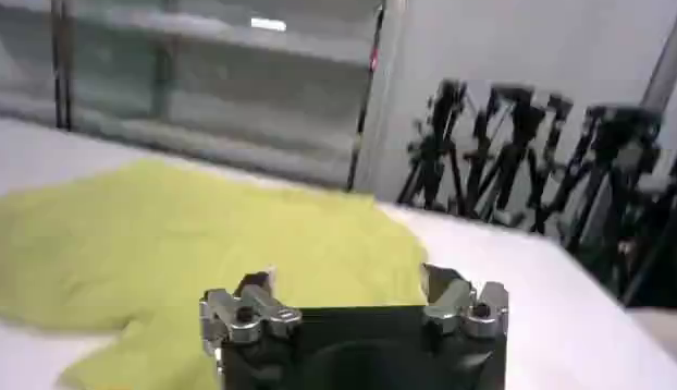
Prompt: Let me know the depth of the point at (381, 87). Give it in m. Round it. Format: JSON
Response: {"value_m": 1.44}

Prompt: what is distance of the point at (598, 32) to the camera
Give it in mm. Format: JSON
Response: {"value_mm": 1389}

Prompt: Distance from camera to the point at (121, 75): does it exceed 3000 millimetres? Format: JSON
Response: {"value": false}

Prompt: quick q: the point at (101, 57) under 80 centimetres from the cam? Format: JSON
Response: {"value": false}

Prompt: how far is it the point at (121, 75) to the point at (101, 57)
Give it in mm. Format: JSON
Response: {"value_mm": 86}

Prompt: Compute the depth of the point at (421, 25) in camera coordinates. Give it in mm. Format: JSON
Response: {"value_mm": 1451}

